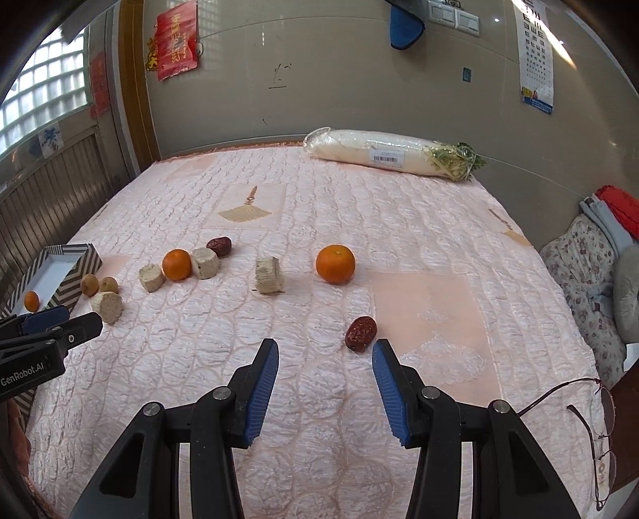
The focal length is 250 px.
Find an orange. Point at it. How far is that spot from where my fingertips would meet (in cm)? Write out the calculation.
Where the fingertips would meet: pixel (323, 351), depth ≈ 12.9 cm
Orange: pixel (336, 260), depth ≈ 20.5 cm
Ahead = object depth - fingertip depth = 20.5 - 12.9 = 7.6 cm
Right of the fingertips ≈ 1.2 cm
Down from the fingertips ≈ -5.6 cm
Distance = √(ahead² + right² + down²) = √(7.6² + 1.2² + (-5.6)²) = 9.5 cm
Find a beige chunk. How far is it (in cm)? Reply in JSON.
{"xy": [151, 276], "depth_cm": 20.9}
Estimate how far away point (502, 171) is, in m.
0.644
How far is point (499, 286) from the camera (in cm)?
21.0
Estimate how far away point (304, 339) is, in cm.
18.1
